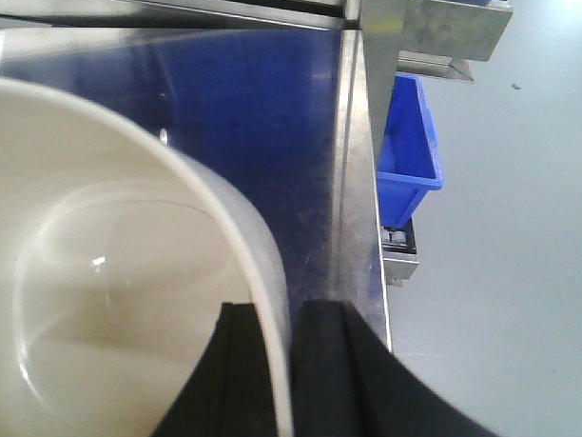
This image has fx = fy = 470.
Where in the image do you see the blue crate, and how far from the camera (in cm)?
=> column 409, row 137, 113.2 cm
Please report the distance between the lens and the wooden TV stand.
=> Can't see any wooden TV stand
